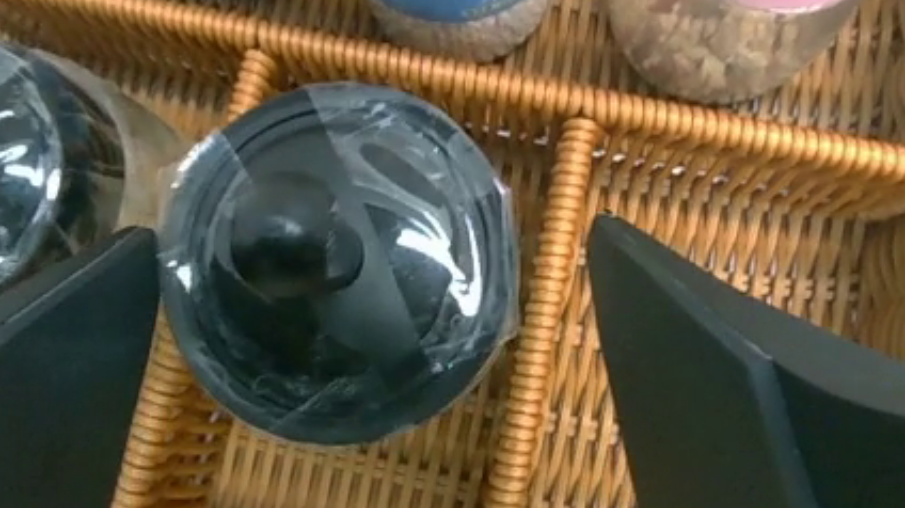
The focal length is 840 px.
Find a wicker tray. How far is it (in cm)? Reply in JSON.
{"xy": [878, 199], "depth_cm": 20.8}
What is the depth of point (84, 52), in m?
0.26
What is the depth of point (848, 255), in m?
0.23
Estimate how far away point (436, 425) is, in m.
0.24
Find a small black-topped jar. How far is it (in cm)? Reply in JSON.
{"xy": [338, 231], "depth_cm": 11.6}
